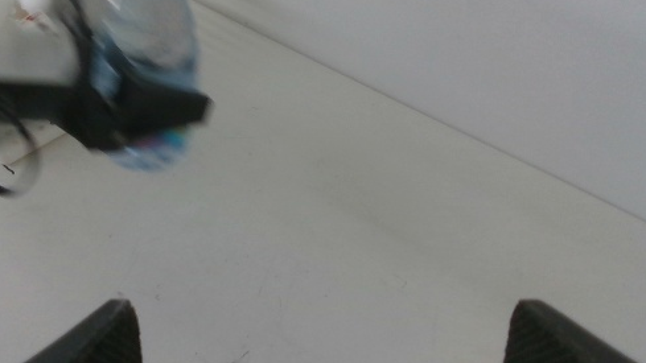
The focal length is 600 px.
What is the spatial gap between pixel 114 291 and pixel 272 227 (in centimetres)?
15.6

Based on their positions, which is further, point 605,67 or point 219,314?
point 605,67

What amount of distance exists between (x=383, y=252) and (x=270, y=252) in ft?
0.349

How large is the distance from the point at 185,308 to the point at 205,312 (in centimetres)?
1.8

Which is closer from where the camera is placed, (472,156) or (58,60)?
(58,60)

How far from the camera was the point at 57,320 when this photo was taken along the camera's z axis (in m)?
0.484

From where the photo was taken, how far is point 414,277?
0.547 meters

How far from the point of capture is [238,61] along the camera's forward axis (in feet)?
2.455

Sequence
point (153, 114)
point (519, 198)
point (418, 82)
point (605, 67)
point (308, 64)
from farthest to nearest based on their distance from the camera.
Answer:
1. point (308, 64)
2. point (418, 82)
3. point (519, 198)
4. point (605, 67)
5. point (153, 114)

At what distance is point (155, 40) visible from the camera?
1.132ft

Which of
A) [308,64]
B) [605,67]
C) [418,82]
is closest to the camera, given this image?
[605,67]

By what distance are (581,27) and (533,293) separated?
237 millimetres

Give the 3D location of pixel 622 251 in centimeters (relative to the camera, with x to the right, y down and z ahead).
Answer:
(28.3, 6.7, 58.9)

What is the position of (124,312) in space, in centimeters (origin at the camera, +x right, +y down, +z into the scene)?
(-3.6, 2.4, 10.8)

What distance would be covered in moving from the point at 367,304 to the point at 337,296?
0.027 m

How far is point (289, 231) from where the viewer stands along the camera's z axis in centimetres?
57.0

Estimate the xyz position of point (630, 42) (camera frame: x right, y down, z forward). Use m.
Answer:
(0.257, -0.116, 0.523)

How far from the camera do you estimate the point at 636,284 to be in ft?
1.850

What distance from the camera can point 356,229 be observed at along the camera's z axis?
22.79 inches

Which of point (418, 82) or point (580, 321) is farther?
point (418, 82)

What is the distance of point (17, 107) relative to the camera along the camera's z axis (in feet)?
1.063

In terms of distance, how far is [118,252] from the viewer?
0.534 m

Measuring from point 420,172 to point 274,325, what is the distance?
23.9 cm
